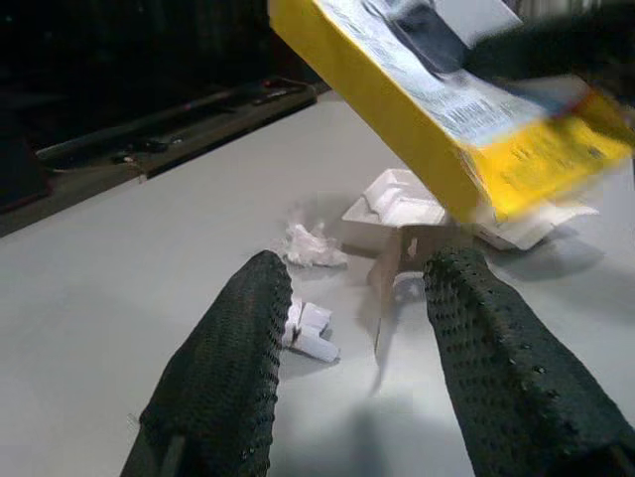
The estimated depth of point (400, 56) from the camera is 19.5 centimetres.
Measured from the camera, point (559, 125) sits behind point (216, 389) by 13.0 centimetres.
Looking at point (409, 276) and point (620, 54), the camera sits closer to point (620, 54).
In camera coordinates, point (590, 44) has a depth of 17.9 centimetres.
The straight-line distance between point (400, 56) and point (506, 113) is 5.7 centimetres.
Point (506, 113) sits 18.9 centimetres from the camera.
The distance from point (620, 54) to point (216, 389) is 21.0 centimetres.
